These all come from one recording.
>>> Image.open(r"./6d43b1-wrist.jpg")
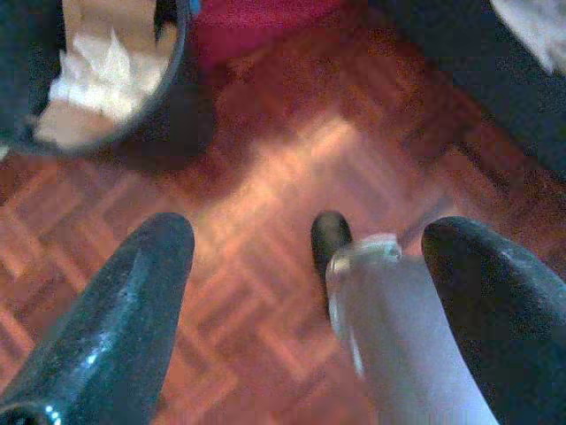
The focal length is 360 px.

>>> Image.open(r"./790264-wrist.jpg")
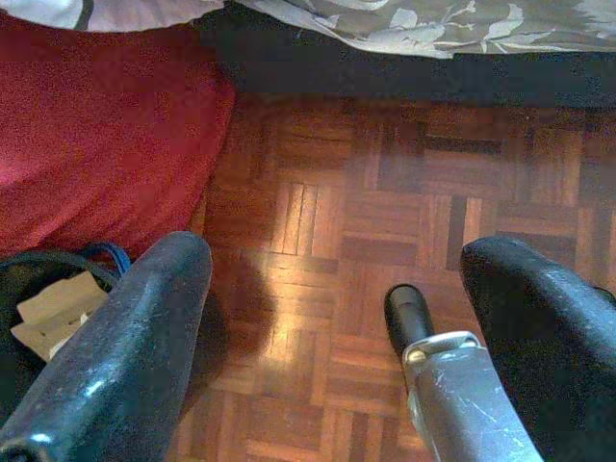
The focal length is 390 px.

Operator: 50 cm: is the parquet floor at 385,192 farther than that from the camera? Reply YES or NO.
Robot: YES
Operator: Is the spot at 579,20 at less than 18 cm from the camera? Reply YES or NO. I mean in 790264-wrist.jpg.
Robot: NO
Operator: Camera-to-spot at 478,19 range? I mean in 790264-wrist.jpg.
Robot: roughly 41.7 cm
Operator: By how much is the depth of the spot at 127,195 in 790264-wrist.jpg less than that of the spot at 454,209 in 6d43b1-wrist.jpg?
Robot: 10.0 cm
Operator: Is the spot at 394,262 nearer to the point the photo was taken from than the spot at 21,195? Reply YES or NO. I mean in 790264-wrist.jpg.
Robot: NO
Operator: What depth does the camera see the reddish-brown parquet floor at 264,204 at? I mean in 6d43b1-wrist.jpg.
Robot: roughly 63.4 cm
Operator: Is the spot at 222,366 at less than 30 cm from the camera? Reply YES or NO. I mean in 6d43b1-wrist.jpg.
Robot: NO
